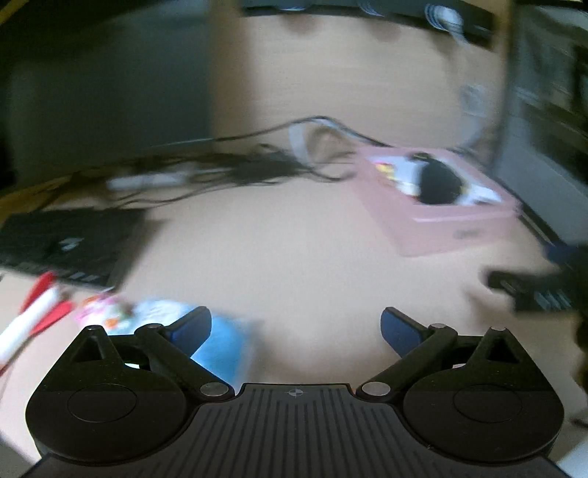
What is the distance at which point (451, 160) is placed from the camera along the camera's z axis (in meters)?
0.422

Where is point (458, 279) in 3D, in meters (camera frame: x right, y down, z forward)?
(0.188, 0.047, 0.270)

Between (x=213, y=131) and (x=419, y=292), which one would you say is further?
(x=213, y=131)

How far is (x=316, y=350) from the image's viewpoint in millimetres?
214

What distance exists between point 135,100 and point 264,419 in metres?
0.421

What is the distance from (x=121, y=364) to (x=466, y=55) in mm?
623

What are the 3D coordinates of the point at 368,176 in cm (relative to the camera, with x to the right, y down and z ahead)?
(10.5, -8.8, 37.5)

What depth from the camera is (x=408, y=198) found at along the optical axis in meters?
0.279

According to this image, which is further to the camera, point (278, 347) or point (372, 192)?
point (372, 192)

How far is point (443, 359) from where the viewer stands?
7.4 cm

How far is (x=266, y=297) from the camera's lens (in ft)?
0.860

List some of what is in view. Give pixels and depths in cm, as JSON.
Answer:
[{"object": "blue packet", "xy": [220, 346], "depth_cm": 17.5}]

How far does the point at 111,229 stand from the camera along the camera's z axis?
0.956 feet

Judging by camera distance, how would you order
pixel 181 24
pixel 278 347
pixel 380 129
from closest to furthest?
pixel 278 347, pixel 181 24, pixel 380 129

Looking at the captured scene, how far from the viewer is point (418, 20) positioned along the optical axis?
334 millimetres

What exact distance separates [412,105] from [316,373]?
0.478m

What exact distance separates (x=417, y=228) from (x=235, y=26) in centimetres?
43.2

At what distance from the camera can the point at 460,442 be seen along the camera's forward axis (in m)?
0.035
